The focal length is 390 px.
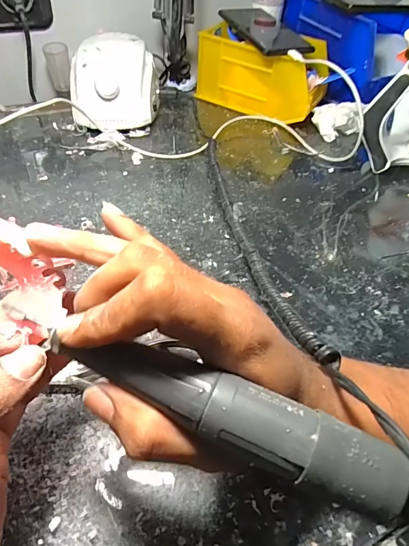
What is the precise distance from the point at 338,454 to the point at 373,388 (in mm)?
85

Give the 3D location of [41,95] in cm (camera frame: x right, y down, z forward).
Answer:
(-23.6, -25.7, 56.2)

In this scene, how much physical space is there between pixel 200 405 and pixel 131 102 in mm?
432

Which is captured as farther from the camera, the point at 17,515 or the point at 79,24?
the point at 79,24

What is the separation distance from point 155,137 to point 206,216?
0.17 metres

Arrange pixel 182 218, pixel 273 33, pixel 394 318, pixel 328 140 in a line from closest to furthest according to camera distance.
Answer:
1. pixel 394 318
2. pixel 182 218
3. pixel 328 140
4. pixel 273 33

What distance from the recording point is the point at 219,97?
569 millimetres

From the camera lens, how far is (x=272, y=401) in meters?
0.14

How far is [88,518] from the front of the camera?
21.3 cm

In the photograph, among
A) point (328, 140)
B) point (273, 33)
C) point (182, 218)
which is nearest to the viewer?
point (182, 218)

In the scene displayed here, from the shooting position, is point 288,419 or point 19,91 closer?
point 288,419

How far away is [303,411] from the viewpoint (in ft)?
0.47

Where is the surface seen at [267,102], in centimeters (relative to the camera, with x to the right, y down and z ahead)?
(8.7, -23.6, 53.6)

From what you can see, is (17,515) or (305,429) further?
(17,515)

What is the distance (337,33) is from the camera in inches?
22.31

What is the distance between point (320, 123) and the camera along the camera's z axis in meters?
0.53

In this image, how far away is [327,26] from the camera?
22.72 inches

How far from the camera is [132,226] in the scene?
211 millimetres

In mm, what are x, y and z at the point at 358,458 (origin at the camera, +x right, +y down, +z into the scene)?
(53, 64, 134)

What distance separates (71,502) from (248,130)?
0.48m

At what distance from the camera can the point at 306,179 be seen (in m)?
0.46

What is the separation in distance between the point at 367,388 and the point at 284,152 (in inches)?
14.68

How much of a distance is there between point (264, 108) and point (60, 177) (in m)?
0.30
